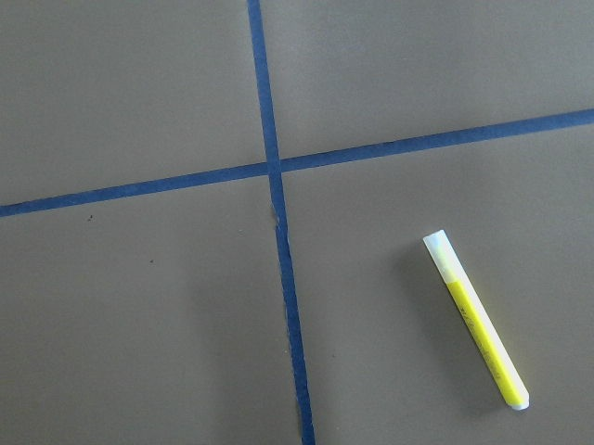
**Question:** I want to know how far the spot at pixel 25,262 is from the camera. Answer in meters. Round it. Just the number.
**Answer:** 0.37

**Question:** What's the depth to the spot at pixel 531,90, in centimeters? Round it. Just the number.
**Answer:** 30

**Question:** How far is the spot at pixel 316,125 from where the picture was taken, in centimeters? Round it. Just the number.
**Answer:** 33

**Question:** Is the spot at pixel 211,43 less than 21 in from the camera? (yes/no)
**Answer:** yes

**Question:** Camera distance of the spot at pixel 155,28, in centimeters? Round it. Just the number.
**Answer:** 35

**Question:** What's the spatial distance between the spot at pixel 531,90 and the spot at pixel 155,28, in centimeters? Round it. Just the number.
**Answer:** 29

